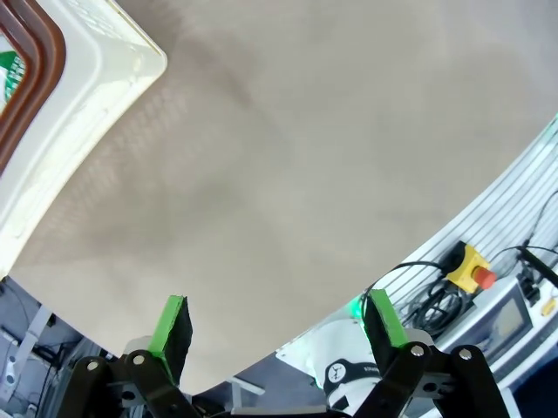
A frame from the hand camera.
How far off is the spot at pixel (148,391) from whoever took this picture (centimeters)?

7.7 cm.

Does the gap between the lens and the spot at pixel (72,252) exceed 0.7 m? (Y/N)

N.

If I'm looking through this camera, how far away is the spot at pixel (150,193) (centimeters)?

31.7 cm.

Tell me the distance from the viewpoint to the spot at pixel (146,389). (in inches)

3.1 in.

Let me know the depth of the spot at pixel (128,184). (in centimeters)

30.9 cm.

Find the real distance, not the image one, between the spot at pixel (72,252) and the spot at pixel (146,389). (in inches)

13.2 in.

